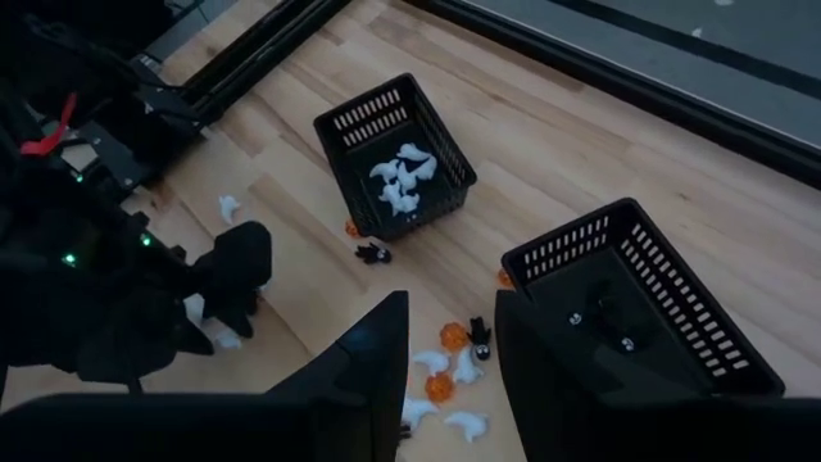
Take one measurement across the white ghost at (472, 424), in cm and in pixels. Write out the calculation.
Actual size ≈ 2.4 cm
Endpoints: (457, 412), (483, 433)
Apparent size = √((483 − 457)² + (433 − 412)²) = 33 px
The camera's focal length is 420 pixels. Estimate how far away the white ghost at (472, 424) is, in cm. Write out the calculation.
Depth = focal length × actual size / apparent size = 420 × 2.4 / 33 = 30.5 cm
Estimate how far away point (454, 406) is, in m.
0.332
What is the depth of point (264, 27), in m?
0.587
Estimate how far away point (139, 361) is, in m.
0.267
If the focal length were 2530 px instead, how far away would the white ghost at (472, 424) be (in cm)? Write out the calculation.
Depth = focal length × actual size / apparent size = 2530 × 2.4 / 33 = 184.0 cm
